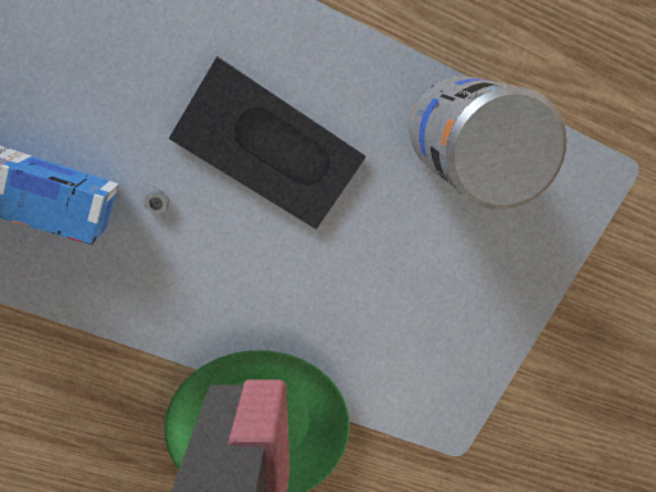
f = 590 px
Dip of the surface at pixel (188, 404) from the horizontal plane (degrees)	21°
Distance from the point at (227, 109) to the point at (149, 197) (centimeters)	9.0 cm
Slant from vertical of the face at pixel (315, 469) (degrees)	69°
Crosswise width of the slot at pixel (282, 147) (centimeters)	3.4 cm
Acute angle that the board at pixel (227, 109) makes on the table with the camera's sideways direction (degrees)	34°
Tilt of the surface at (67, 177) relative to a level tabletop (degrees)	90°
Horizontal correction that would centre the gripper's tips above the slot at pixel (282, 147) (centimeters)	4.1 cm
